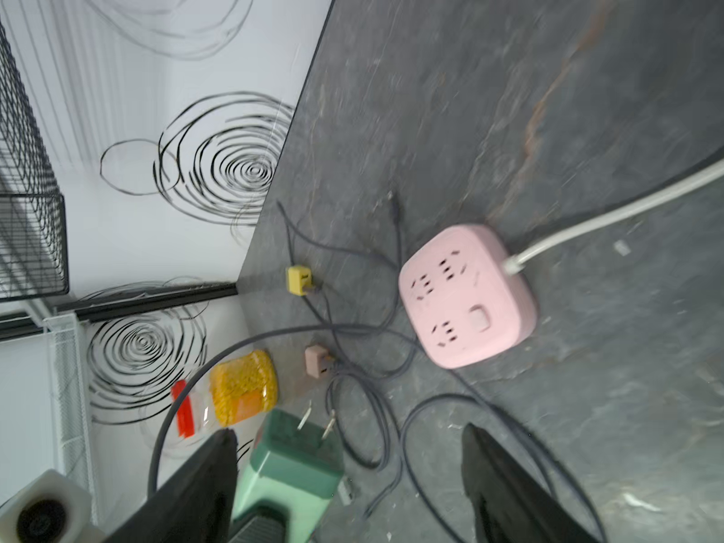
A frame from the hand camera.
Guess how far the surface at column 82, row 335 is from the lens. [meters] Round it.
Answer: It's about 0.65 m away.
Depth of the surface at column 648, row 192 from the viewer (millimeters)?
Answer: Estimated at 177 mm.
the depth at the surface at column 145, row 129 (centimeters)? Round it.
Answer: 45 cm or so.
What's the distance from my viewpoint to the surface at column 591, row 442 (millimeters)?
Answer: 215 mm.
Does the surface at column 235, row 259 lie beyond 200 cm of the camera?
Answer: no
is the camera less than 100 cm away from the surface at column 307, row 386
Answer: yes
